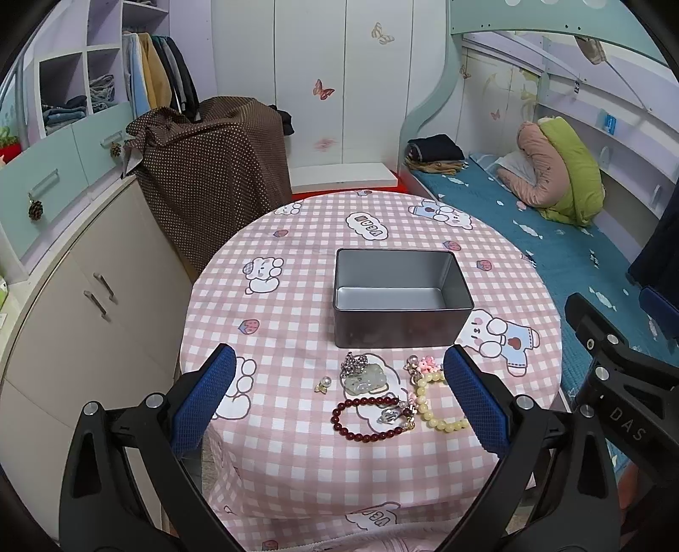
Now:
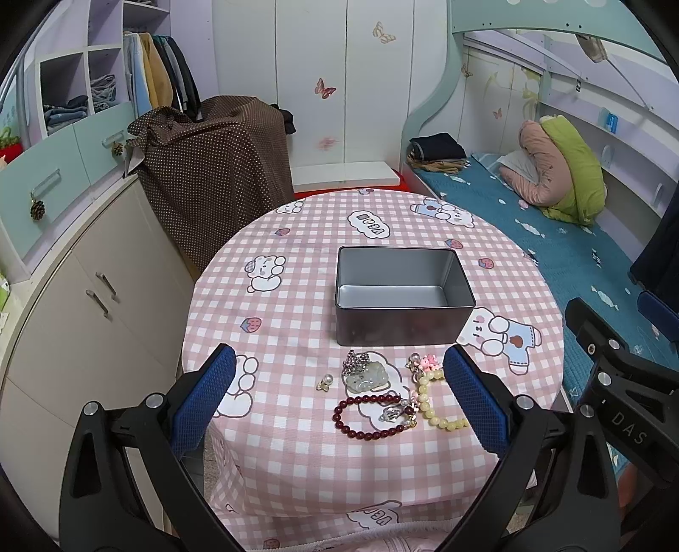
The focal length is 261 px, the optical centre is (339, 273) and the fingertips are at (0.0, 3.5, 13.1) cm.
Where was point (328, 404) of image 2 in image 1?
[326, 406]
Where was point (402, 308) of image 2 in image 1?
[400, 310]
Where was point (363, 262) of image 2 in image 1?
[361, 264]
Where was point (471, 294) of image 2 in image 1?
[469, 296]
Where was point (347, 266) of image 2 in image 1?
[345, 267]
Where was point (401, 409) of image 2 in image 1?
[399, 411]
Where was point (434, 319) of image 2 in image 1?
[432, 321]
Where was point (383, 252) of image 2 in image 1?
[381, 254]
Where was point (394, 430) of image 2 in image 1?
[393, 432]
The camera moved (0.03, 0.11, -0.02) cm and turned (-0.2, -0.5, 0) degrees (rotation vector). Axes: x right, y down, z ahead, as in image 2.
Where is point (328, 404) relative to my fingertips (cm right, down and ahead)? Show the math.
In image 1: (326, 406)
Lens distortion: small
With the camera's turn undone = (326, 406) rotated by (0.2, 0.5, 0) degrees = (328, 405)
Disparity in y = 405 - 404 = 1 px, too small to triangulate
Depth ≈ 23.7 cm
Right of the camera ≈ -1.1 cm
Down from the camera ≈ 13.1 cm
From the fingertips = (right, down, depth) - fingertips = (-1.1, 13.1, 23.7) - (0.0, 3.5, 13.1) = (-1.1, 9.6, 10.6) cm
Is that point where the fingertips would close? no
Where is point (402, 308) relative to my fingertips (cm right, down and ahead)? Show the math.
In image 1: (400, 310)
Lens distortion: small
With the camera's turn undone = (400, 310) rotated by (0.2, 0.5, 0) degrees = (402, 309)
Disparity in y = 309 - 308 = 1 px, too small to triangulate
Depth ≈ 23.9 cm
Right of the camera ≈ 5.9 cm
Down from the camera ≈ 3.3 cm
From the fingertips = (right, down, depth) - fingertips = (5.9, 3.3, 23.9) - (0.0, 3.5, 13.1) = (5.9, -0.2, 10.8) cm
Is that point where the fingertips would close? no
